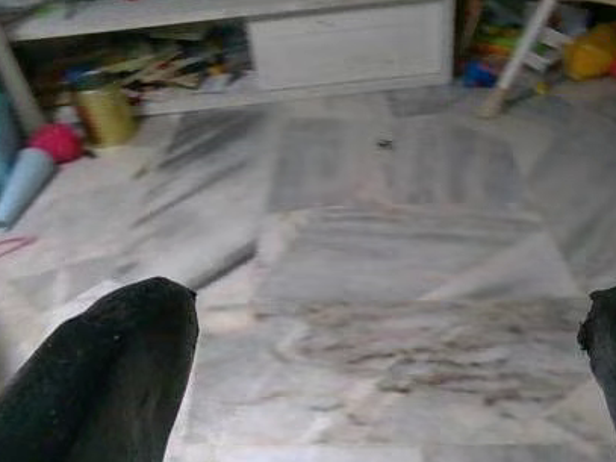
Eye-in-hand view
Which sits in front relative to the camera, the point at (x=606, y=368) or the point at (x=495, y=353)? Reply in plain English.
Answer: Between the point at (x=495, y=353) and the point at (x=606, y=368), the nearer to the camera turns out to be the point at (x=606, y=368).
depth of the point at (x=49, y=306)
Reply in plain English.
Answer: The point at (x=49, y=306) lies at roughly 1.24 m from the camera.
Can you tell if the point at (x=563, y=290) is closer to the camera than the point at (x=235, y=253)? Answer yes or no.
Answer: Yes
Looking at this photo, what's the depth of the point at (x=28, y=224)? Reply in plain English.
Answer: The distance between the lens and the point at (x=28, y=224) is 1.47 m.
The point at (x=606, y=368) to the point at (x=563, y=290), how far? Reply in plain English.
Answer: The 3D distance between the point at (x=606, y=368) and the point at (x=563, y=290) comes to 1.09 m.
